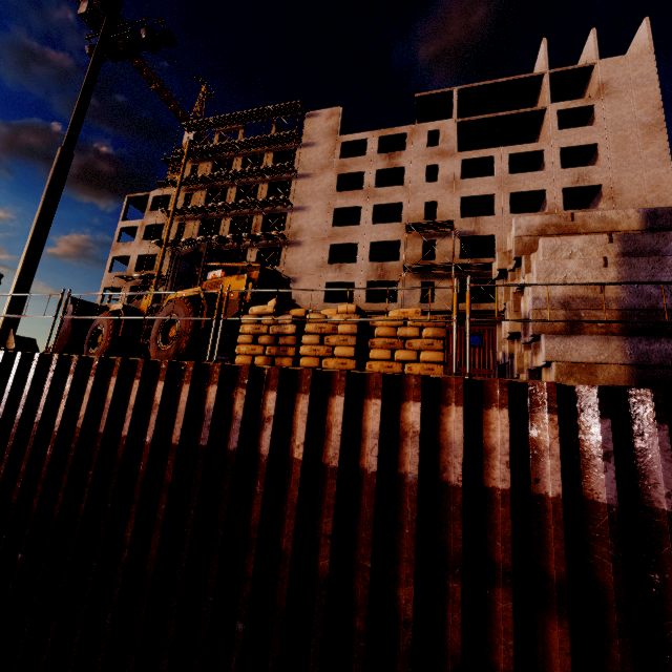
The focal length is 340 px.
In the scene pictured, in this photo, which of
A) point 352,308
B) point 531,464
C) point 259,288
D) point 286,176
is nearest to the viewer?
point 531,464

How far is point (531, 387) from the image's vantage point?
403 cm

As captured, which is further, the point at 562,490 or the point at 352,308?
the point at 352,308

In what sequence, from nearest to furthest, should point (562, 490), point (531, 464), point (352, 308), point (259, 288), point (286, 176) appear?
point (562, 490), point (531, 464), point (352, 308), point (259, 288), point (286, 176)

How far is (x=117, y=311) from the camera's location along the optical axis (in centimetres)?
1123

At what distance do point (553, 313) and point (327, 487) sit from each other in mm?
3920

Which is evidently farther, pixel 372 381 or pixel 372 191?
pixel 372 191

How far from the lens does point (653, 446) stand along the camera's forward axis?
11.5 ft

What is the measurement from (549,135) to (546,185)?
513 centimetres

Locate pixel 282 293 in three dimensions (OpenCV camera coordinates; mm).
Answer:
(-1514, -1214, 9594)

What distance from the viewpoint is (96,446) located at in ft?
17.9

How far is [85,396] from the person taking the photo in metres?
5.78

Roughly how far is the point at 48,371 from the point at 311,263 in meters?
28.0

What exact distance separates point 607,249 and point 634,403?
90.0 inches

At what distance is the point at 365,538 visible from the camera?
4.02m

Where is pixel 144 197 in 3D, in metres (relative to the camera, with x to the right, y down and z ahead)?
(-24.70, -17.80, 43.31)

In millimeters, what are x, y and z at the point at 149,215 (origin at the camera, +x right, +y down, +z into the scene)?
(-22846, -14737, 41188)

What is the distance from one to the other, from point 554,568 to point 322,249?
104 feet

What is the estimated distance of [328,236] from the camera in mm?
33312

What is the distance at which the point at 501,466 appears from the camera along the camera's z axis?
3818 millimetres

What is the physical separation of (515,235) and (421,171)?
99.8 feet

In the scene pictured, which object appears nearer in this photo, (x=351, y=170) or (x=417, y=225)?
(x=417, y=225)

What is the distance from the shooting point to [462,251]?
108 ft
